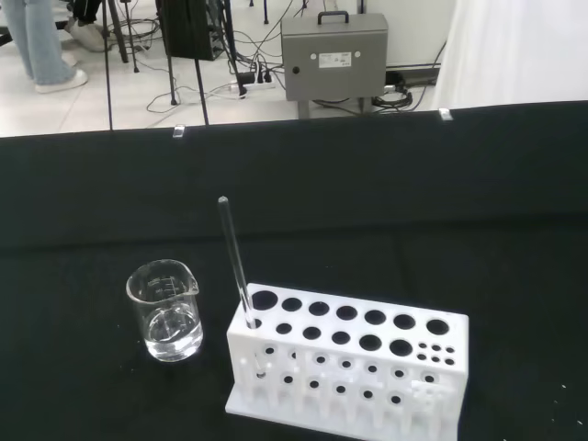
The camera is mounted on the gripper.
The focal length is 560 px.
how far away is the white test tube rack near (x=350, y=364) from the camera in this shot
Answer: 21.5 inches.
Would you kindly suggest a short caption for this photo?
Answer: Simple lab equipment set out on a black-covered table.
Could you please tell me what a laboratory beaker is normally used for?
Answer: It is normally used for holding, mixing and heating liquids.
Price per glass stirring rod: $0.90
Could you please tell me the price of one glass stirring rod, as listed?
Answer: One glass stirring rod is listed at $0.90.
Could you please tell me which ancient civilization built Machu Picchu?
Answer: The Inca
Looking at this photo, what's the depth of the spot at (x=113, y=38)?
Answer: 136.7 inches.
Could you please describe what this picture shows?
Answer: A glass beaker holding a little clear liquid and a white rack with a glass rod standing in it sit on a black cloth, with cables, a grey metal box and a person's legs in the background.
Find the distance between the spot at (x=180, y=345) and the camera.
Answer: 24.6 inches.
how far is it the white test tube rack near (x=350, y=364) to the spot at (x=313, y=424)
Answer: 2.9 inches.
